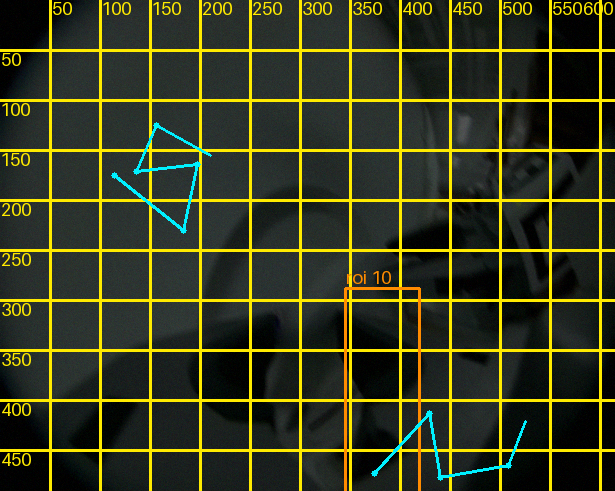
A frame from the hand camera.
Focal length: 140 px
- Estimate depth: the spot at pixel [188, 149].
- 12.8 centimeters
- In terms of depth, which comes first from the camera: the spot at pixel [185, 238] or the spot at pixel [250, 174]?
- the spot at pixel [185, 238]
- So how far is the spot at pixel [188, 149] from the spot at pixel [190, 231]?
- 9.9 centimeters
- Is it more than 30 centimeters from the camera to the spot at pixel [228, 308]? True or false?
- false
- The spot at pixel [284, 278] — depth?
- 22.1 centimeters
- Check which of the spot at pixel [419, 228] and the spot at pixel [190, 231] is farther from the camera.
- the spot at pixel [419, 228]
